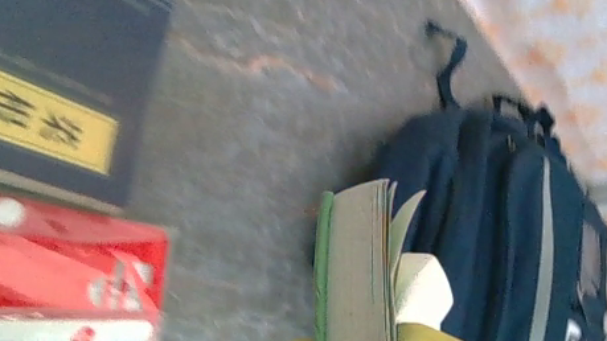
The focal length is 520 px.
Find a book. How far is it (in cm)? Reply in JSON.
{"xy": [359, 234], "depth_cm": 8.9}
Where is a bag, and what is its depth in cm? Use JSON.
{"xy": [517, 234], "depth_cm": 40.3}
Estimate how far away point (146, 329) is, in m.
0.259
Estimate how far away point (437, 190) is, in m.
0.360
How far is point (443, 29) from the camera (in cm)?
56.1
